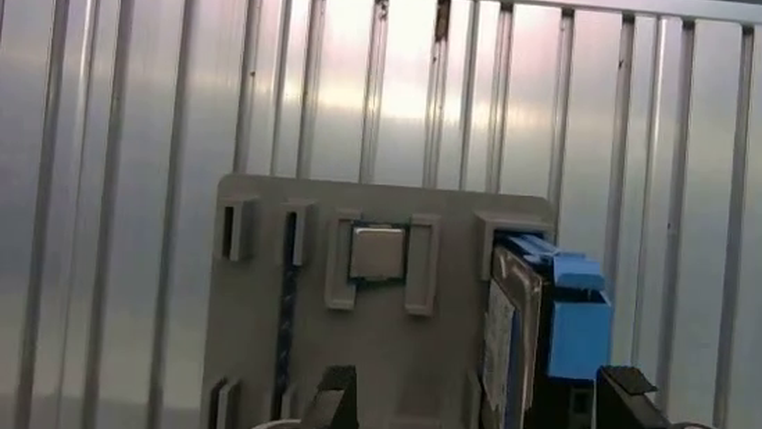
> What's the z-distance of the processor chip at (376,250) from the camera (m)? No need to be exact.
0.33 m
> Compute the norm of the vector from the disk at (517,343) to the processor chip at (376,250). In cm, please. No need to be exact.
13 cm
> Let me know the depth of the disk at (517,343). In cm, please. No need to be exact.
22 cm
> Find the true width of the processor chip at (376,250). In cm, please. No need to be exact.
3 cm
